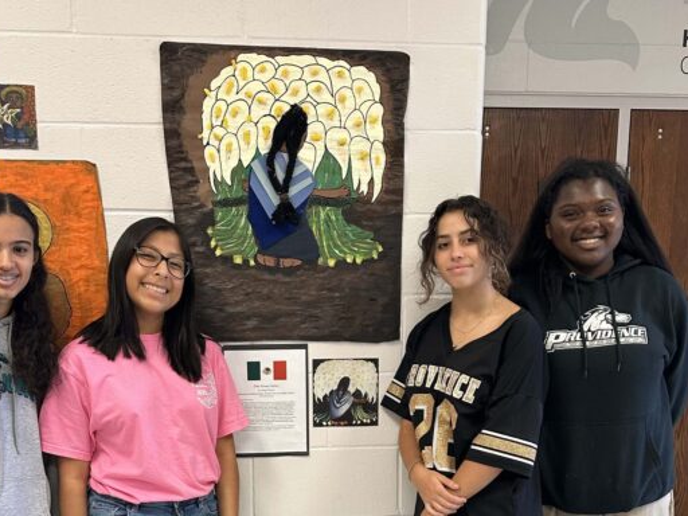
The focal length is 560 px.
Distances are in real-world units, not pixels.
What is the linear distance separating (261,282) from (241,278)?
0.05m

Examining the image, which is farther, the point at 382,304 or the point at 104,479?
the point at 382,304

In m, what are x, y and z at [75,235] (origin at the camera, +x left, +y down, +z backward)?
(0.67, -0.06, -1.37)

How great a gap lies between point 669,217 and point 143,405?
1893 millimetres

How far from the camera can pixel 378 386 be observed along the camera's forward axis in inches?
60.7

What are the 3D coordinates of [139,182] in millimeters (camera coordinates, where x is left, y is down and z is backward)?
(514, -190, -1388)

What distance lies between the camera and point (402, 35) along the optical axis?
1.44 meters

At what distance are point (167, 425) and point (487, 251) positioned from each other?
0.82 metres

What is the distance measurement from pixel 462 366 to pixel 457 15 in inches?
34.7

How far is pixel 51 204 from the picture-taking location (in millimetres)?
1353

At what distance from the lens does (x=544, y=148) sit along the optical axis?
6.54 ft

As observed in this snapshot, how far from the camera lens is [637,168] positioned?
2051 millimetres

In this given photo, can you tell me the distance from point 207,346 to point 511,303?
727 mm

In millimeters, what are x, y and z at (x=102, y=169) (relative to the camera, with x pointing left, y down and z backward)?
(599, -219, -1371)

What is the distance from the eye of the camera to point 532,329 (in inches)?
49.8

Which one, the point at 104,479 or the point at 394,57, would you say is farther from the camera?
the point at 394,57

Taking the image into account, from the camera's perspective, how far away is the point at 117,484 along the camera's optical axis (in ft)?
4.00

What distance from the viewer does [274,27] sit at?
139cm

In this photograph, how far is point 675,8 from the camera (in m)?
1.98

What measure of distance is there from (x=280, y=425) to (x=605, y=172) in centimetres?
105
